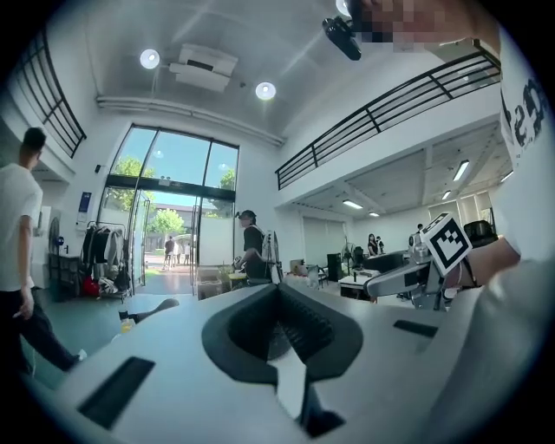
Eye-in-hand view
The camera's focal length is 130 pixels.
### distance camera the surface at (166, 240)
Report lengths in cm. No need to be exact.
Approx. 294 centimetres.

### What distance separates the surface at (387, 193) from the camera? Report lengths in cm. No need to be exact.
Approx. 398 centimetres.

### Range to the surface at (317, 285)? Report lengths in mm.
Approx. 4306 millimetres.

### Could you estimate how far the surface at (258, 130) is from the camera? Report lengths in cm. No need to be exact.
Approx. 415 centimetres.

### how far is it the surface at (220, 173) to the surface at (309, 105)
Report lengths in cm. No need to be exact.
Approx. 381 centimetres.

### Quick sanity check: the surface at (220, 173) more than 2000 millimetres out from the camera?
Yes.

